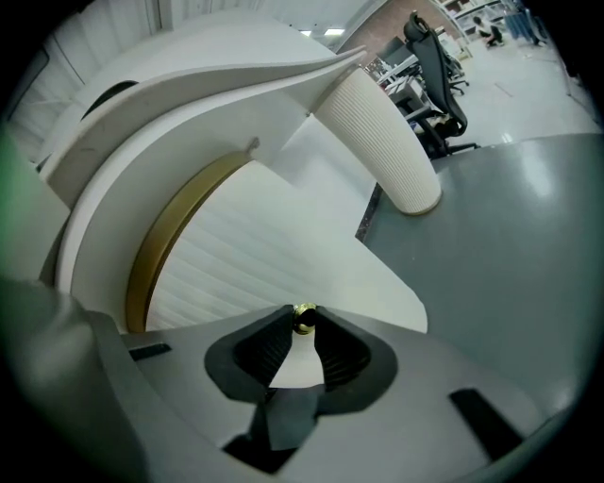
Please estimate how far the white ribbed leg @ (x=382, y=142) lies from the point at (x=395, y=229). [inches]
approximately 18.6 in

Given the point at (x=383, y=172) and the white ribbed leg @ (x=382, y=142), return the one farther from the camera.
the point at (x=383, y=172)

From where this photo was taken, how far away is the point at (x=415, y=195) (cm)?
approximately 56.9 cm

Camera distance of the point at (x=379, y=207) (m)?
approximately 0.912 m

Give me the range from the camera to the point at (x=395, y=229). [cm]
approximately 72.3 cm

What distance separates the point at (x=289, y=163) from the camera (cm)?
approximately 67.0 cm

